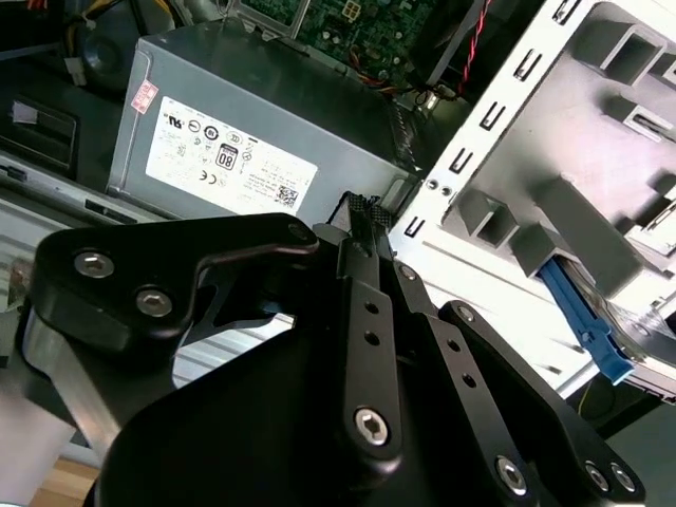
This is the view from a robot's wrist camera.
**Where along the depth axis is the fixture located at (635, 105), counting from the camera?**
It's roughly 11.8 in from the lens.

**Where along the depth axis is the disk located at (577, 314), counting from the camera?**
It's roughly 12.2 in from the lens.

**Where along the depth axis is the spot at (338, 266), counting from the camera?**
It's roughly 4.6 in from the lens.

